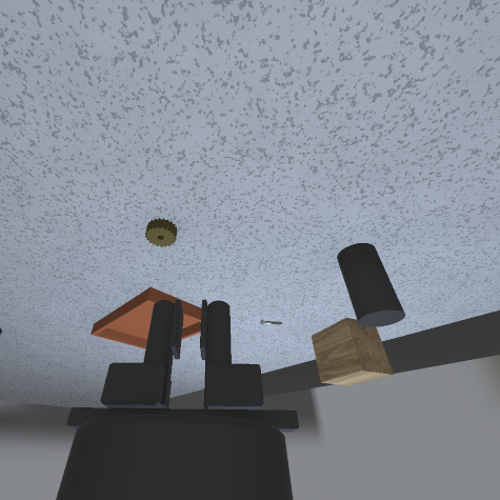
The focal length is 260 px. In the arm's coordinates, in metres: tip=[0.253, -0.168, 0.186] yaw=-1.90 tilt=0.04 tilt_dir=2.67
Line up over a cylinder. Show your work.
Cylinder: pixel (370, 286)
Going straight down, the gripper lands at: (201, 189)
Error right in the picture: about 0.137 m
Error up in the picture: about -0.063 m
Picture right, in the arm's axes = (cos(yaw), sin(yaw)) = (cos(-1.90), sin(-1.90)) = (-0.323, -0.946)
Picture up, in the arm's axes = (-sin(yaw), cos(yaw)) = (0.946, -0.323)
Move = error right * picture right + error up * picture up = 0.137 * (-0.323, -0.946) + (-0.063) * (0.946, -0.323) = (-0.104, -0.109) m
New position = tip + move = (0.253, -0.168) + (-0.104, -0.109) = (0.149, -0.277) m
Distance to move = sqrt((-0.104)^2 + (-0.109)^2) = 0.151 m
Lined up before the move (within 0.02 m)? 0.151 >= 0.02, so no
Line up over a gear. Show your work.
Gear: pixel (161, 233)
Going straight down, the gripper lands at: (201, 189)
Error right in the picture: about -0.035 m
Error up in the picture: about -0.038 m
Picture right, in the arm's axes = (cos(yaw), sin(yaw)) = (cos(-1.90), sin(-1.90)) = (-0.323, -0.946)
Picture up, in the arm's axes = (-sin(yaw), cos(yaw)) = (0.946, -0.323)
Move = error right * picture right + error up * picture up = -0.035 * (-0.323, -0.946) + (-0.038) * (0.946, -0.323) = (-0.025, 0.045) m
New position = tip + move = (0.253, -0.168) + (-0.025, 0.045) = (0.228, -0.123) m
Distance to move = sqrt((-0.025)^2 + 0.045^2) = 0.051 m
Lined up before the move (within 0.02 m)? 0.051 >= 0.02, so no
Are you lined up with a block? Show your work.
Block: pixel (350, 354)
Going straight down, the gripper lands at: (201, 189)
Error right in the picture: about 0.190 m
Error up in the picture: about -0.236 m
Picture right, in the arm's axes = (cos(yaw), sin(yaw)) = (cos(-1.90), sin(-1.90)) = (-0.323, -0.946)
Picture up, in the arm's axes = (-sin(yaw), cos(yaw)) = (0.946, -0.323)
Move = error right * picture right + error up * picture up = 0.190 * (-0.323, -0.946) + (-0.236) * (0.946, -0.323) = (-0.285, -0.104) m
New position = tip + move = (0.253, -0.168) + (-0.285, -0.104) = (-0.032, -0.272) m
Distance to move = sqrt((-0.285)^2 + (-0.104)^2) = 0.303 m
Lined up (within 0.02 m)? 0.303 >= 0.02, so no
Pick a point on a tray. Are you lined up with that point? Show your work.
Tray: pixel (140, 319)
Going straight down, the gripper lands at: (201, 189)
Error right in the picture: about -0.100 m
Error up in the picture: about -0.236 m
Picture right, in the arm's axes = (cos(yaw), sin(yaw)) = (cos(-1.90), sin(-1.90)) = (-0.323, -0.946)
Picture up, in the arm's axes = (-sin(yaw), cos(yaw)) = (0.946, -0.323)
Move = error right * picture right + error up * picture up = -0.100 * (-0.323, -0.946) + (-0.236) * (0.946, -0.323) = (-0.191, 0.171) m
New position = tip + move = (0.253, -0.168) + (-0.191, 0.171) = (0.062, 0.003) m
Distance to move = sqrt((-0.191)^2 + 0.171^2) = 0.256 m
Lined up (within 0.02 m)? 0.256 >= 0.02, so no
